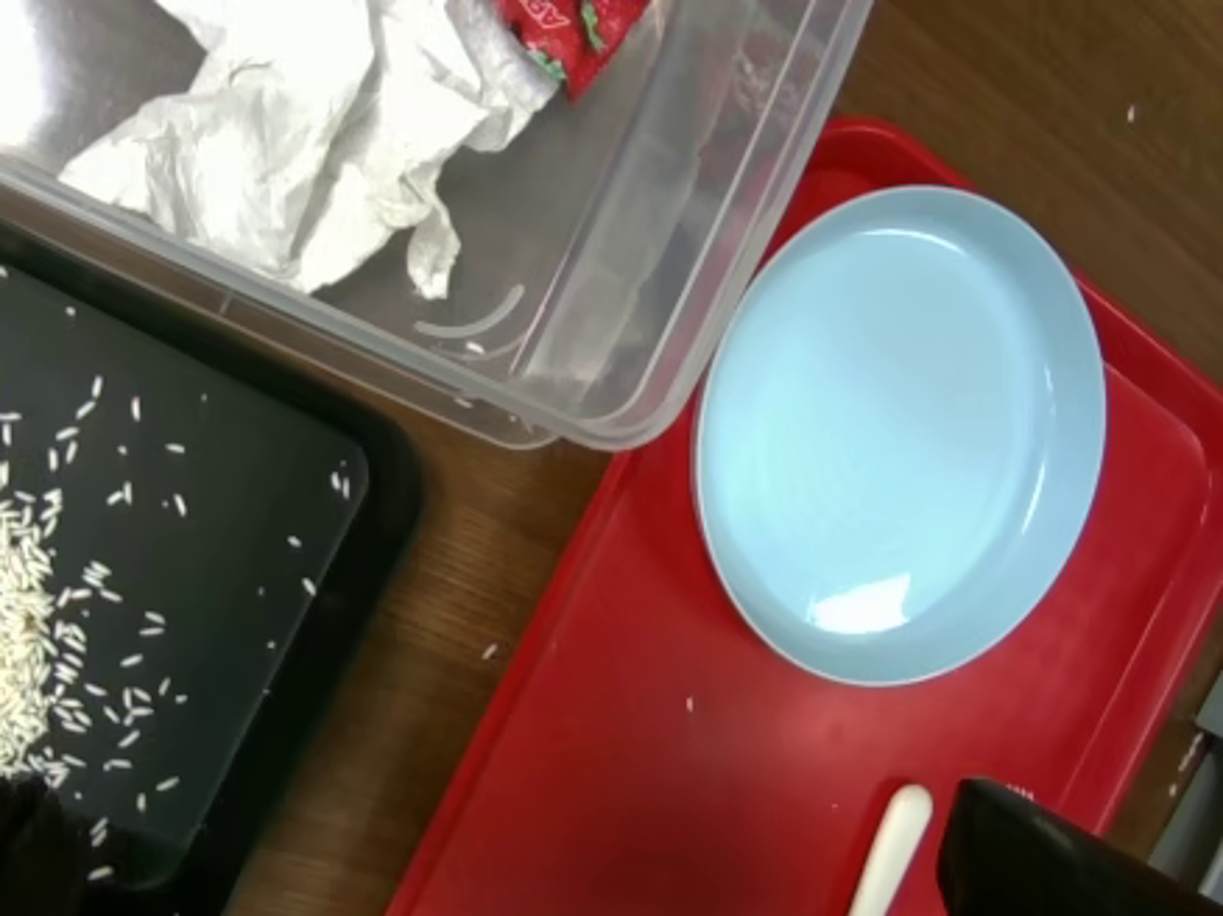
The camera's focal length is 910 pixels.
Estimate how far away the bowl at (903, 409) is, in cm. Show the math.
Real span ≈ 18.6 cm
Edges: (791, 658), (1013, 213)
Apparent span = √((1013 − 791)² + (658 − 213)²) = 497 px
Distance = focal length × real span ÷ apparent span = 910 × 18.6 ÷ 497 = 34.1 cm
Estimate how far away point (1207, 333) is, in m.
0.40
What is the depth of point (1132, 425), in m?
0.39
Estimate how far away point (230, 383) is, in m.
0.28
